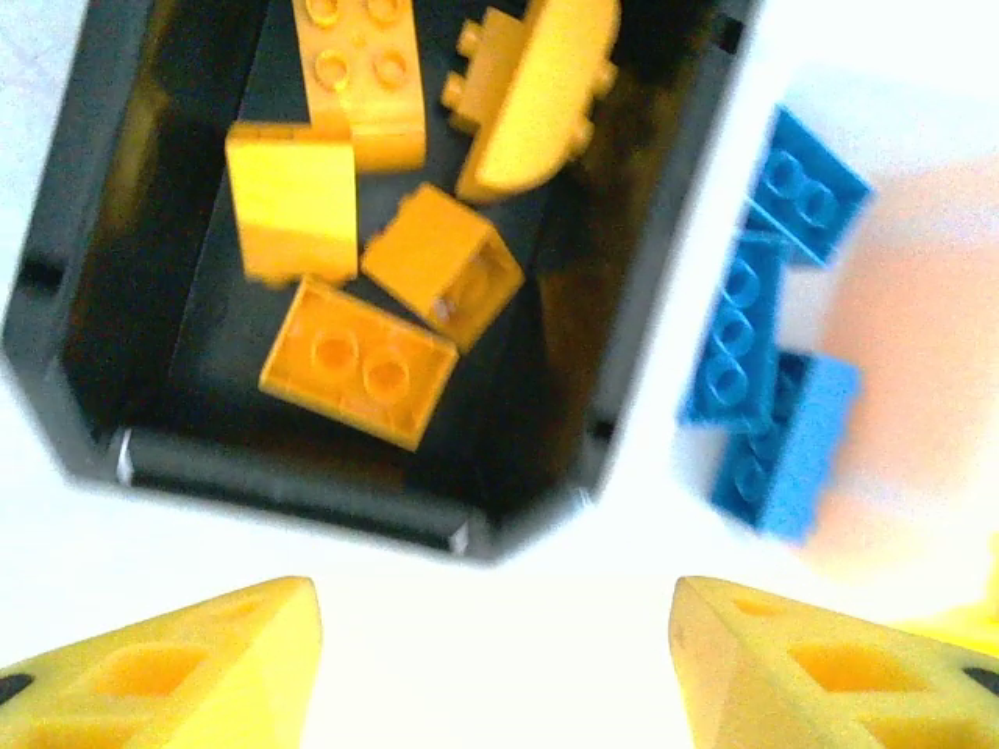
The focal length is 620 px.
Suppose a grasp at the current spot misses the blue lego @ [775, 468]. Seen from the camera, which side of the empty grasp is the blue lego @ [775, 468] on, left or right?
right
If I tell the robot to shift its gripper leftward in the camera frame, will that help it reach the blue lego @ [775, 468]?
no
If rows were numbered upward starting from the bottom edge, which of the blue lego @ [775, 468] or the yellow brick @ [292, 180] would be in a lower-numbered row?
the blue lego
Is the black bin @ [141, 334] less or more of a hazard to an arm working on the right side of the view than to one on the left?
less
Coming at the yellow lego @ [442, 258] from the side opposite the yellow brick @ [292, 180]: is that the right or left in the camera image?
right
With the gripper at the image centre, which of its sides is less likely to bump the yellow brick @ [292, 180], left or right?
right
